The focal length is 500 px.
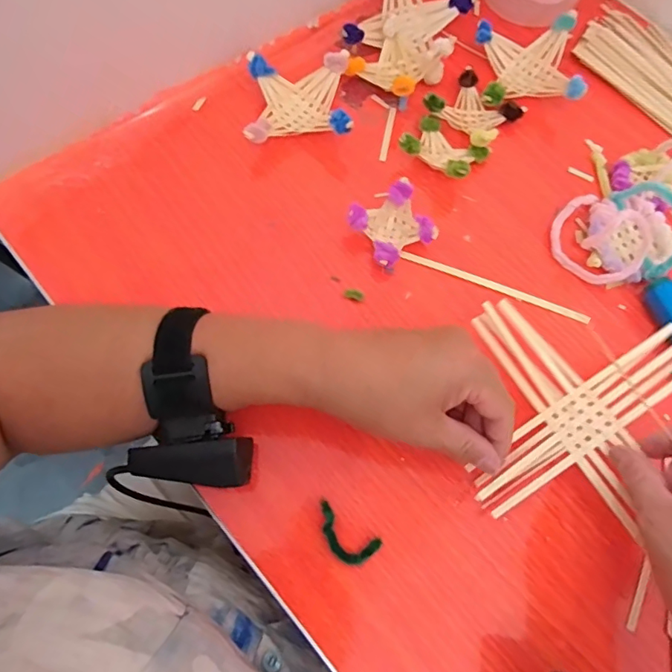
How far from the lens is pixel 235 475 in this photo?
29.5 cm

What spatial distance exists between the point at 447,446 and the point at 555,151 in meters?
0.30

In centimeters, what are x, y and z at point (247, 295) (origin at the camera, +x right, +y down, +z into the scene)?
(-6.6, -3.0, 37.5)

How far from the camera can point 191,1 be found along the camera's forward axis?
1.319 ft

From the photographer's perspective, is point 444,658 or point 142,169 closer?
point 444,658

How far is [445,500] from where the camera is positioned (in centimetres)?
33.0

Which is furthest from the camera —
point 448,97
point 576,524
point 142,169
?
point 448,97

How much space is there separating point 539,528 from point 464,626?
7.8cm

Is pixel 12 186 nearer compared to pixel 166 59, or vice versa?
pixel 12 186

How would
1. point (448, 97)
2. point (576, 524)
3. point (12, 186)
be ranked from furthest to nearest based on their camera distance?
point (448, 97) → point (12, 186) → point (576, 524)

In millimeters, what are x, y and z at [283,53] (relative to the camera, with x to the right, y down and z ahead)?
(-48, -257, 455)

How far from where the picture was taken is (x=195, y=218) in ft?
1.31

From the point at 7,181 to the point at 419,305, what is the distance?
315 mm

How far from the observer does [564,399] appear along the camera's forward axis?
13.00 inches

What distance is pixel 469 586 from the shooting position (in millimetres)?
310

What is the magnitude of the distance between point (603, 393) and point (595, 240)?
122 mm

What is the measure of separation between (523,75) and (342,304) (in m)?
0.29

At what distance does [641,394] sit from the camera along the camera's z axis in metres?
0.33

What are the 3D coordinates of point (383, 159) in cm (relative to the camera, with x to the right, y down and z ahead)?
(4.1, -14.9, 42.2)

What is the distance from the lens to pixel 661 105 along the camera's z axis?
0.46 metres

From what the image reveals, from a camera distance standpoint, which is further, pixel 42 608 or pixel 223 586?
pixel 223 586

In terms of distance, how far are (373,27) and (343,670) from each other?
1.639 ft

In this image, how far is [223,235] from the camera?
395 millimetres
